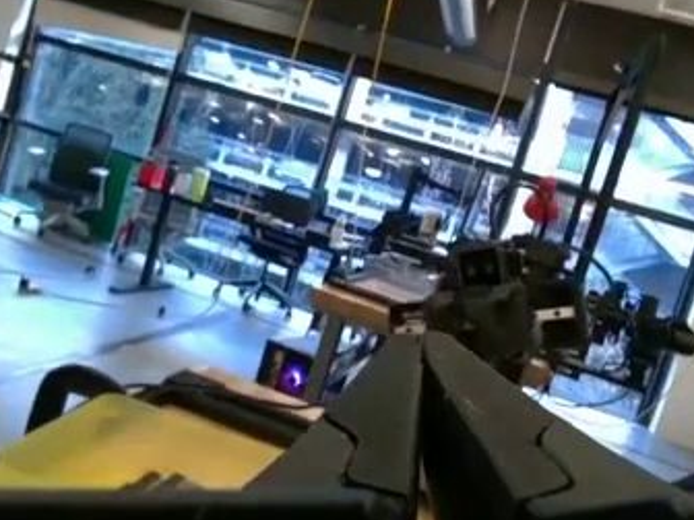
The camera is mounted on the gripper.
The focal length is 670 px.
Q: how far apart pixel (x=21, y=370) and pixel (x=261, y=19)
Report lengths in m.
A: Around 3.20 m.
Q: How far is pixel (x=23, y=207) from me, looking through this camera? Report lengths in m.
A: Around 5.44 m.
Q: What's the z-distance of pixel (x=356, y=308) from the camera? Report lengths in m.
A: Around 2.17 m.
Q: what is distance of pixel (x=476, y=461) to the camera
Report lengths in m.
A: Around 0.07 m.
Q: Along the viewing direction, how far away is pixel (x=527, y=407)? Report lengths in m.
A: Around 0.08 m.
